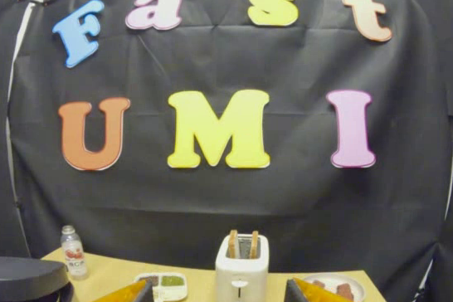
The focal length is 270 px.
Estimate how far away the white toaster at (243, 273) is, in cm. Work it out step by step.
True span ≈ 11.9 cm
Endpoints: (215, 273), (267, 274)
Apparent span = sqrt((267 - 215)^2 + (274 - 273)^2) = 52 px
Depth = focal length * true span / apparent span = 270 * 11.9 / 52 = 61.8 cm
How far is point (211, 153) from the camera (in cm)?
92.9
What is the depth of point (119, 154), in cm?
94.9
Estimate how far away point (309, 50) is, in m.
0.844
